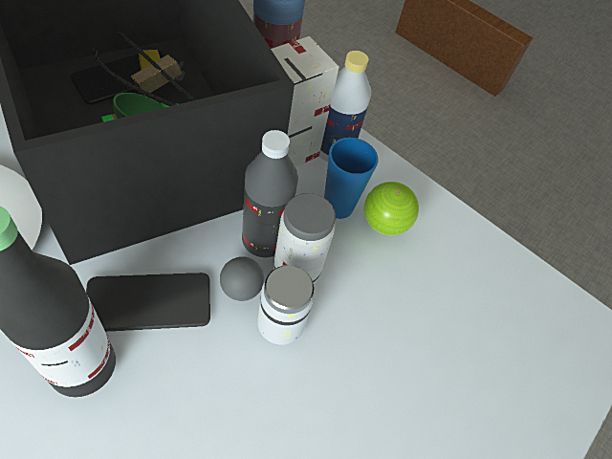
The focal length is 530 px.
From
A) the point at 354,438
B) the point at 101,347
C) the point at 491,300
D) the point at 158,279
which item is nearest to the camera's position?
the point at 101,347

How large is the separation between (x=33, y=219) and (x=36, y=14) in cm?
33.3

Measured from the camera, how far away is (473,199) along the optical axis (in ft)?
6.526

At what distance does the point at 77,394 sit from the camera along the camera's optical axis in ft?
1.946

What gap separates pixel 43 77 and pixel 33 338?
0.561 m

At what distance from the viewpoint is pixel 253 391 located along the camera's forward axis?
0.630 m

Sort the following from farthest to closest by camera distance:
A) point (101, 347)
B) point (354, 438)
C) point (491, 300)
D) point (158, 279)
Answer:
point (491, 300) → point (158, 279) → point (354, 438) → point (101, 347)

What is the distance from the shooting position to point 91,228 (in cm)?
64.7

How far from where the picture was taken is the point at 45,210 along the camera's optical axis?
588mm

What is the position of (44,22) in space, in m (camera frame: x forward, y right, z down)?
(0.819, -0.405, -0.321)

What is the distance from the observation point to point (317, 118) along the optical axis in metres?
0.759

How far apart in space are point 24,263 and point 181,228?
33.3 cm

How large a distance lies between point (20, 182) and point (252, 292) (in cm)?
36.5

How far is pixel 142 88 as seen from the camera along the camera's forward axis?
82.0 centimetres

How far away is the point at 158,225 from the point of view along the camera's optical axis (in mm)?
706

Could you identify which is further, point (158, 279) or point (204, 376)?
point (158, 279)

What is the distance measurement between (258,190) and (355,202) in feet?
0.614

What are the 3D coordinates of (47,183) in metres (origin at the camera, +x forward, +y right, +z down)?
(0.556, -0.272, -0.049)

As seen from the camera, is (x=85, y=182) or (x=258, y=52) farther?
(x=258, y=52)

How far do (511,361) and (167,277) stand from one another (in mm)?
462

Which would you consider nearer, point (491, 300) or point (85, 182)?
point (85, 182)

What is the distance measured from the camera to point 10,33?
2.655 ft

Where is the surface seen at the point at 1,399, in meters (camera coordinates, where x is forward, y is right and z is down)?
(0.589, -0.339, 0.189)
